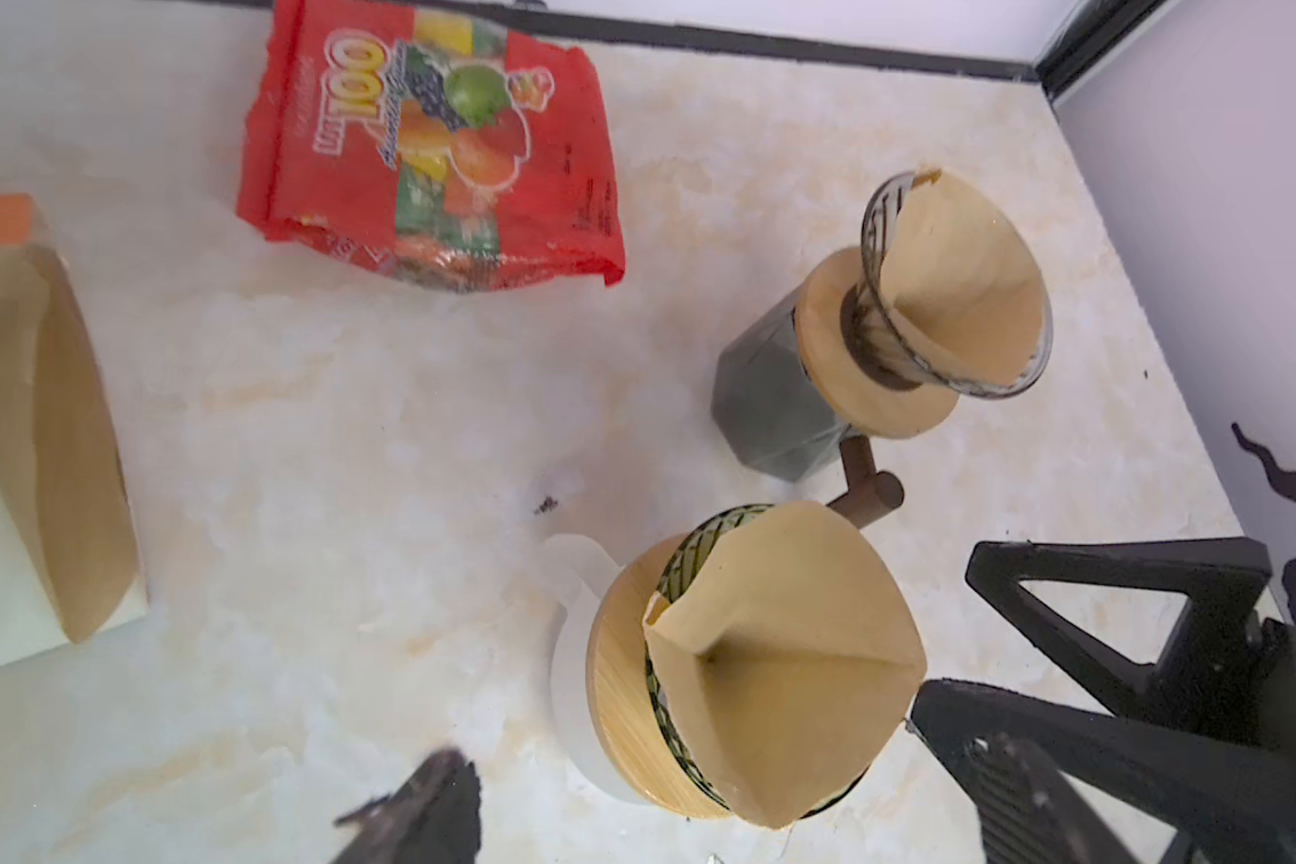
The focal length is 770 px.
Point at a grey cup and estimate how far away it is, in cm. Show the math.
Pixel: (762, 408)
Edge pixels: (750, 327), (802, 478)
Apparent span = sqrt((802 - 750)^2 + (478 - 327)^2) = 160 px
Physical span: about 8.8 cm
Depth = focal length * physical span / apparent span = 770 * 8.8 / 160 = 42.4 cm
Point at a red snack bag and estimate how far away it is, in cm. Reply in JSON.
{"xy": [434, 145], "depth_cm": 39.2}
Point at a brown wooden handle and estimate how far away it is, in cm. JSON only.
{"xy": [869, 497], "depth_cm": 38.1}
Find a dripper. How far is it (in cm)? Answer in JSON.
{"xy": [623, 674], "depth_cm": 28.7}
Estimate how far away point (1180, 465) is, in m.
0.634
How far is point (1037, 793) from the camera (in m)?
0.082
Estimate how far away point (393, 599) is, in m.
0.352
